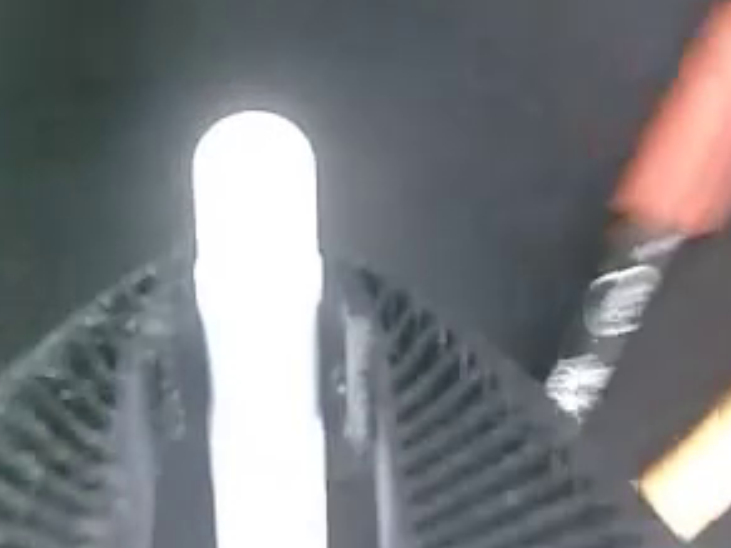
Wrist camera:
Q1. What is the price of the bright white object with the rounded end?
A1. Cannot be determined from the photo.

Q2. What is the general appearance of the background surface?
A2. A dark, plain surface.

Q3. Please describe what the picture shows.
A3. The picture shows an overexposed white object with a rounded end between two dark, ribbed gripper fingers, with a blurry red and black object and part of a yellowish object at the right against a dark background.

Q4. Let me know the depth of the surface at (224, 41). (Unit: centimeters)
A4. 18.8 cm

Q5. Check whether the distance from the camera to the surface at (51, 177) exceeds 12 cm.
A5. Yes

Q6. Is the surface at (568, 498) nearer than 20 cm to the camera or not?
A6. Yes

